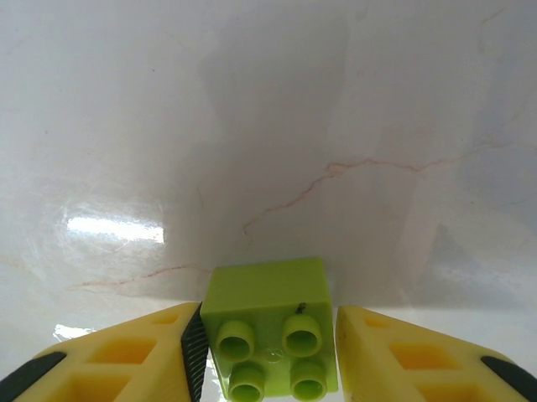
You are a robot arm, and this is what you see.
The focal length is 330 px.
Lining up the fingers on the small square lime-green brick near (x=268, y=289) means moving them 0.1 centimeters to the left and 1.4 centimeters up.
